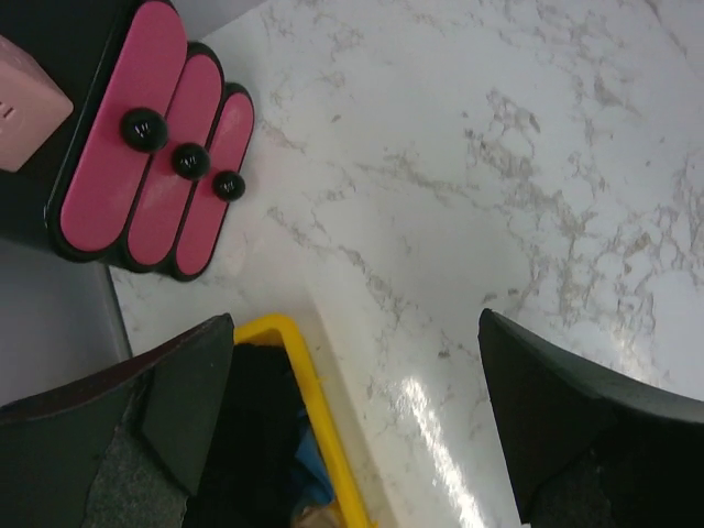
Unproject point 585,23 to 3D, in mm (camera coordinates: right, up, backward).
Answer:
(207, 220, -388)

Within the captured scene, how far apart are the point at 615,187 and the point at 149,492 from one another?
39.3cm

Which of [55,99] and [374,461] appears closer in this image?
[55,99]

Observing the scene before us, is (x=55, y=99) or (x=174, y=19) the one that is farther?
(x=174, y=19)

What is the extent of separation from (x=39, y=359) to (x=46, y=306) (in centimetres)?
5.7

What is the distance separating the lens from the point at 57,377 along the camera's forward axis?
0.403 meters

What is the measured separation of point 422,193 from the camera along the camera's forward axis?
397mm

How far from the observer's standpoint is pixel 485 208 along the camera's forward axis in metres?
0.382

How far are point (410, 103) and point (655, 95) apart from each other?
210mm

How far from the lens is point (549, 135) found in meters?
0.380

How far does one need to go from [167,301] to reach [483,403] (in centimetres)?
31.9

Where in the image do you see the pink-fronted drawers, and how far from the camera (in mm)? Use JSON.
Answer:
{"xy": [166, 176], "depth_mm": 339}

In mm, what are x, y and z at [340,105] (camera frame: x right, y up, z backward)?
(-18, 160, -429)

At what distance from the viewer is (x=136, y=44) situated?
0.279 metres

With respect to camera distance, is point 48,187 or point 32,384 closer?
point 48,187

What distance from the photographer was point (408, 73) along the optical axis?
0.418 meters

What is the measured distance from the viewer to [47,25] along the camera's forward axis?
0.921 ft

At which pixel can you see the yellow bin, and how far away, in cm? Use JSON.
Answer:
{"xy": [299, 381], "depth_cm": 33.2}

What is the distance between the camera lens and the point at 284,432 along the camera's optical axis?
311 mm
